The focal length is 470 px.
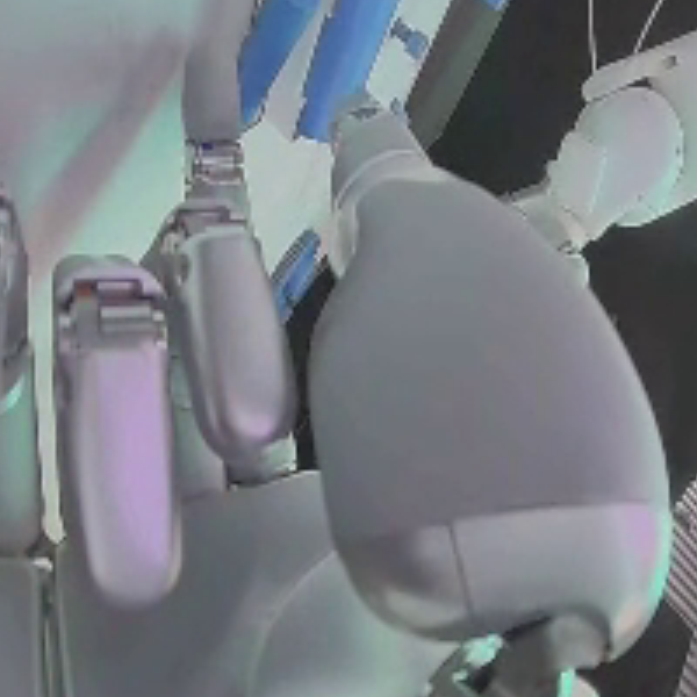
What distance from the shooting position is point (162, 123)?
13.0cm

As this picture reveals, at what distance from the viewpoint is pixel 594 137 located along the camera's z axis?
346 mm

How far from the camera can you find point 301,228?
347 mm

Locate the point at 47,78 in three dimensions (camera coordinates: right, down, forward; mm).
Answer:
(-68, -46, 83)

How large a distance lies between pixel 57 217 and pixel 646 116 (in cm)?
40.2

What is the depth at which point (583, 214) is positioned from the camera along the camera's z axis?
36.7 cm

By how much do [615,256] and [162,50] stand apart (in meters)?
1.05

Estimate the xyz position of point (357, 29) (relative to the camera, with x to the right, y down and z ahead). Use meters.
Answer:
(0.004, -0.086, 0.144)

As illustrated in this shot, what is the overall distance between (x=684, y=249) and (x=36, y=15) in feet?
3.73

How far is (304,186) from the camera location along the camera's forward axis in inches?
11.40

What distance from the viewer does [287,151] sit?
0.750ft

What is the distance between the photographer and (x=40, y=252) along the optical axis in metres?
0.12

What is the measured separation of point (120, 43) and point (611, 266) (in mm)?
1080

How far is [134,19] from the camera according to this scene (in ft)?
0.31

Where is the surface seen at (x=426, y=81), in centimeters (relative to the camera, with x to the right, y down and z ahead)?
(8.4, -21.4, 44.6)

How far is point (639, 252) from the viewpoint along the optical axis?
3.025 feet

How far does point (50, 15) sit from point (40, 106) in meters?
0.02
